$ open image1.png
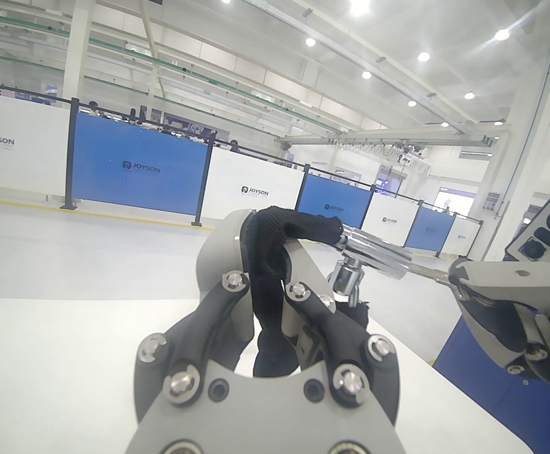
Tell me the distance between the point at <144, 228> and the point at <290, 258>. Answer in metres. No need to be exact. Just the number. 2.8
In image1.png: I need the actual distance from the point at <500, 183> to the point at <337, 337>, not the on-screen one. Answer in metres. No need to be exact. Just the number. 5.9
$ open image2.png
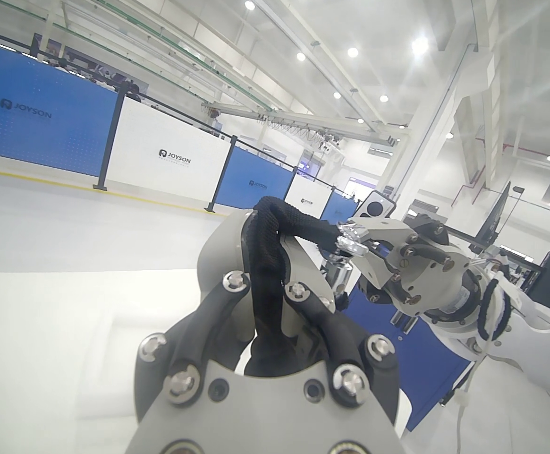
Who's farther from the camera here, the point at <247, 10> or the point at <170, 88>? point at <170, 88>
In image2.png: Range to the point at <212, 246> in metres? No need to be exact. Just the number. 0.1
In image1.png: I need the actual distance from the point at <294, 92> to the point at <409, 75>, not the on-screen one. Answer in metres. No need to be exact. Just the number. 2.8
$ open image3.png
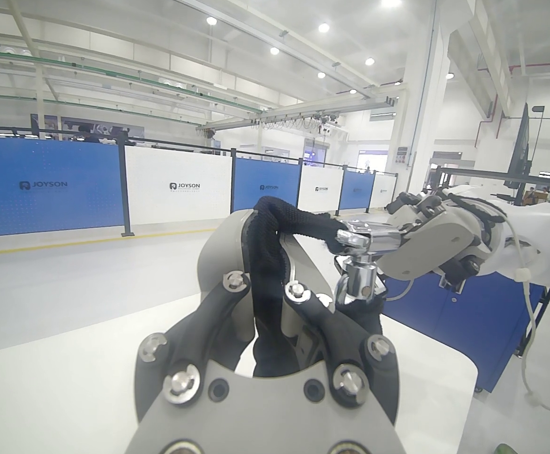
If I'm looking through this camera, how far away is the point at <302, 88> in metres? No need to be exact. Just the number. 6.4
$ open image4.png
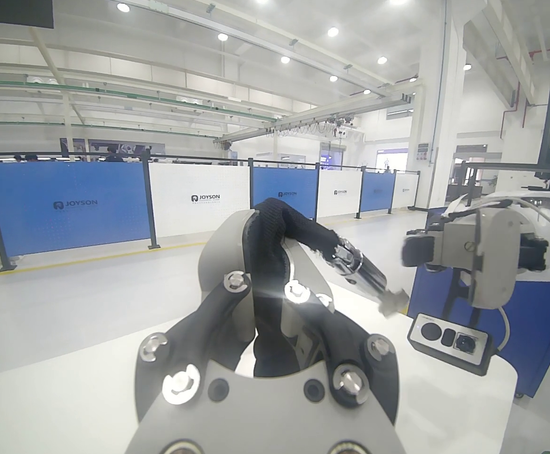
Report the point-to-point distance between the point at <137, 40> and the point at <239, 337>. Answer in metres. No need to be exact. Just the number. 6.1
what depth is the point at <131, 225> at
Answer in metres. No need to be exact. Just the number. 2.7
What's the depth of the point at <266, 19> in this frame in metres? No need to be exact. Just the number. 4.0
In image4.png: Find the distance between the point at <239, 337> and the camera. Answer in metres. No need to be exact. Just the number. 0.1
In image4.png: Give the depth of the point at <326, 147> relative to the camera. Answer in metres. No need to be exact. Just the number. 6.4
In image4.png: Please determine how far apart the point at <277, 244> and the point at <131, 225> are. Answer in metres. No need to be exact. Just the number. 3.1
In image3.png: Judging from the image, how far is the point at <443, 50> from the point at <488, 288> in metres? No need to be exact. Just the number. 5.4
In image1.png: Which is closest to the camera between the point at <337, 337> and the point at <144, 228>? point at <337, 337>
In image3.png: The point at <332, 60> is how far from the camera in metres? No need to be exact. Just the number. 4.8
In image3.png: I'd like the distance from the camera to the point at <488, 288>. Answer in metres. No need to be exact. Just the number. 0.9
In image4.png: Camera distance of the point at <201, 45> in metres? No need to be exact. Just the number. 4.6
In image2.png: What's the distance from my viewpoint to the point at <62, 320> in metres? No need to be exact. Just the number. 0.3
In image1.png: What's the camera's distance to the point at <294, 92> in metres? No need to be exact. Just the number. 6.1
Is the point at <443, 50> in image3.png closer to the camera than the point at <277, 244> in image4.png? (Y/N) N
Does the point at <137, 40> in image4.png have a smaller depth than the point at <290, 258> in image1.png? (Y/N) N
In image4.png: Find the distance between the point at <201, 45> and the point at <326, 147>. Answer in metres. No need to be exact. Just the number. 3.8
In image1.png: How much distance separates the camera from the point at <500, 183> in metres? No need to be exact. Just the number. 4.1
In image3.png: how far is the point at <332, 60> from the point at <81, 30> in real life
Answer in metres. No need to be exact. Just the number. 5.0
